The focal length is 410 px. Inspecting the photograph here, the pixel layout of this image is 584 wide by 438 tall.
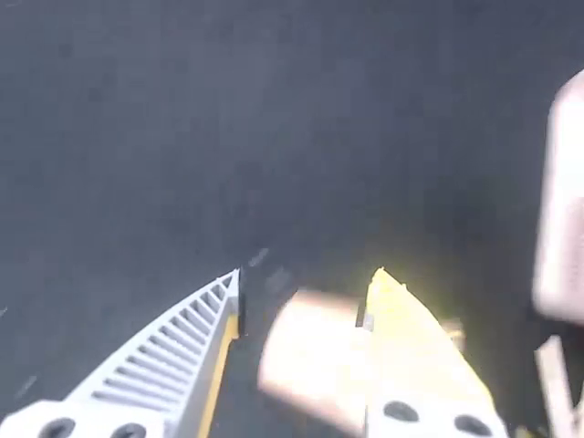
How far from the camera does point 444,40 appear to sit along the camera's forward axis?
0.263 m

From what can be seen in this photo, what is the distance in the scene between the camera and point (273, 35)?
0.282m

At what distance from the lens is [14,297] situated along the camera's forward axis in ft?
0.978

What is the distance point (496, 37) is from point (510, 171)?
0.084m

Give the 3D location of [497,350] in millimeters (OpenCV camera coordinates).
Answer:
(129, 82, 250)

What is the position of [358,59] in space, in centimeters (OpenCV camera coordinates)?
(5.0, -10.0, 27.0)

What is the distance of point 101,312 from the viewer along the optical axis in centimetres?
28.3

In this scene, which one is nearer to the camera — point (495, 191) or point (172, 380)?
point (172, 380)

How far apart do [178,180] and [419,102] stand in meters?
0.164

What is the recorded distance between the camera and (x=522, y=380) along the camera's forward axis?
0.811 feet

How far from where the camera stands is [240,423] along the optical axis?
26.9 centimetres

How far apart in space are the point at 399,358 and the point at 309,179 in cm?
18.7

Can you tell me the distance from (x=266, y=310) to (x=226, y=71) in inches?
6.41

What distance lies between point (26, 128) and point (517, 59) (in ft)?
1.103

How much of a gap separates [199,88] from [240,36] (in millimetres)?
45

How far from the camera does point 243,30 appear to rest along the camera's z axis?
0.936 ft

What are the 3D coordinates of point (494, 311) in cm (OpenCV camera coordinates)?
(12.8, 5.9, 25.1)

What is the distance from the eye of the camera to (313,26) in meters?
0.278

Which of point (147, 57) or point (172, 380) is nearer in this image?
point (172, 380)

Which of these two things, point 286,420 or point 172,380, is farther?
point 286,420

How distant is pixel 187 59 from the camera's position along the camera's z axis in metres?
0.288
